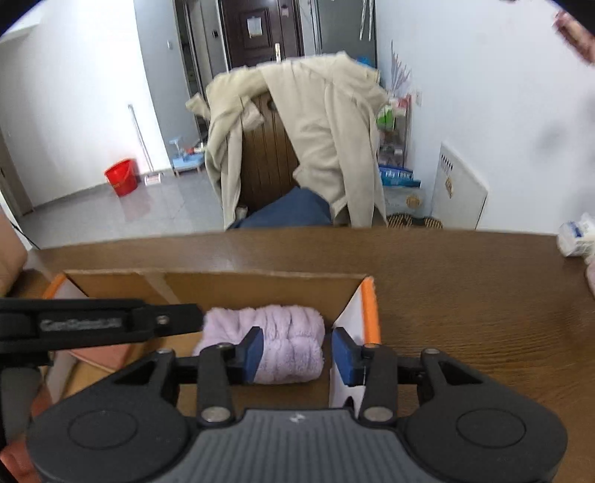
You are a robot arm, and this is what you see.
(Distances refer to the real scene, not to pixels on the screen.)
How far from point (113, 68) is point (193, 140)?
=> roughly 132 centimetres
How far from point (186, 193) is point (370, 135)?
=> roughly 181 centimetres
How far from point (446, 223) is point (107, 148)?
=> roughly 297 centimetres
Report the depth value at point (347, 53).
=> roughly 190 centimetres
Say which is nearer to the lens: point (113, 68) or point (446, 223).
=> point (446, 223)
